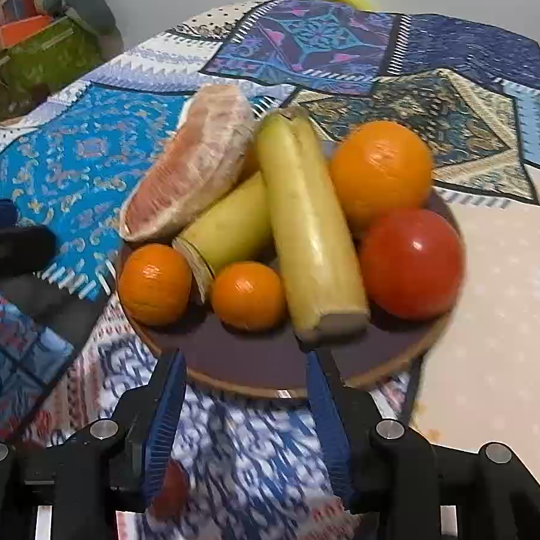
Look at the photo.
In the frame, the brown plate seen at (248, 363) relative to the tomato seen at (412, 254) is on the left.
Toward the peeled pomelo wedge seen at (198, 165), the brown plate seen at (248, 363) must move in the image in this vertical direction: up.
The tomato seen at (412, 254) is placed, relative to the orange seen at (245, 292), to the right in this shot.
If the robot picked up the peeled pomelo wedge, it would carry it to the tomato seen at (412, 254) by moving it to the right in the frame.
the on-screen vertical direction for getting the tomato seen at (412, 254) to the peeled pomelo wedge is up
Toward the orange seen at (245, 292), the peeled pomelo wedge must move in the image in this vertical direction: down.
